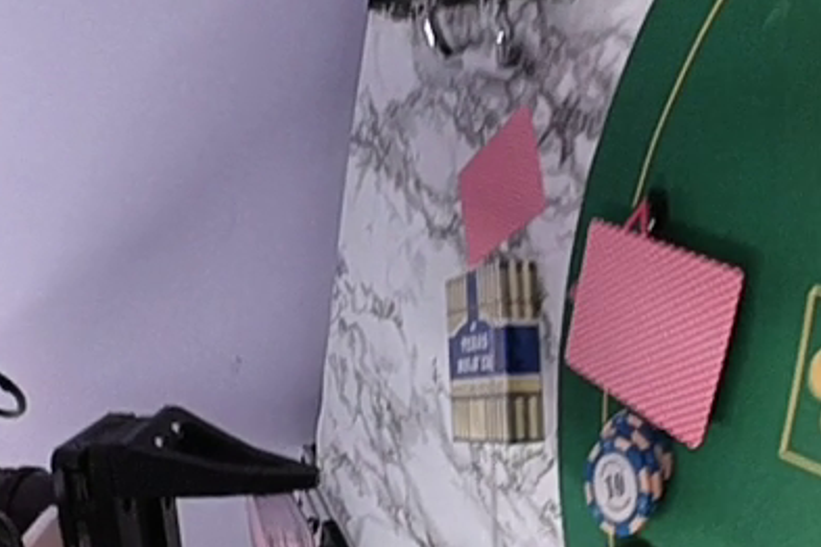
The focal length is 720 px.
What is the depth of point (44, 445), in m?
0.650
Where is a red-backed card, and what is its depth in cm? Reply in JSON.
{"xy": [654, 303], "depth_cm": 26.2}
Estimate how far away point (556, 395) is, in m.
0.333
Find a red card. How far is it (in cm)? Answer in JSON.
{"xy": [500, 184], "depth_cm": 39.7}
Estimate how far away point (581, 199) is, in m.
0.326
